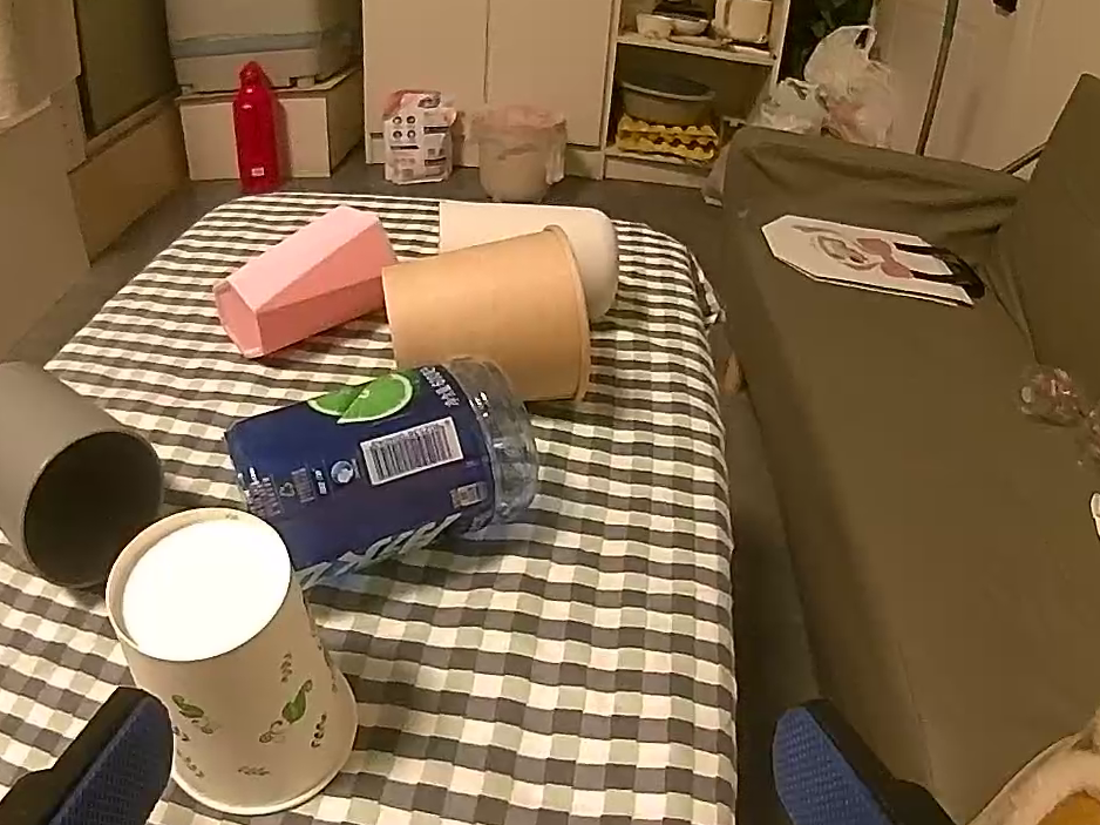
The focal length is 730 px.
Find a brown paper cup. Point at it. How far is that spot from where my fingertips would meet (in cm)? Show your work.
Where the fingertips would meet: at (484, 687), depth ~ 12.9 cm
Brown paper cup: at (513, 305), depth ~ 31.2 cm
Ahead = object depth - fingertip depth = 31.2 - 12.9 = 18.3 cm
Right of the fingertips ~ 1.4 cm
Down from the fingertips ~ -11.7 cm
Straight-line distance = sqrt(ahead**2 + right**2 + down**2) = sqrt(18.3**2 + 1.4**2 + (-11.7)**2) = 21.8 cm
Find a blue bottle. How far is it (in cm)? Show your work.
Location: (362, 475)
Edge pixels: (363, 384), (414, 548)
Span in pixels = sqrt((414 - 363)**2 + (548 - 384)**2) = 172 px
Physical span ~ 6.4 cm
Depth = focal length * physical span / span in pixels = 730 * 6.4 / 172 = 27.2 cm
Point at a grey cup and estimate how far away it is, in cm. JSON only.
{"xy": [69, 486], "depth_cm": 29.5}
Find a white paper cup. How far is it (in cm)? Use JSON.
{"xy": [206, 602], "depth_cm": 17.9}
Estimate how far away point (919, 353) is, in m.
0.80
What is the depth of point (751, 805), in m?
0.68
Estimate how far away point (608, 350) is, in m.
0.41
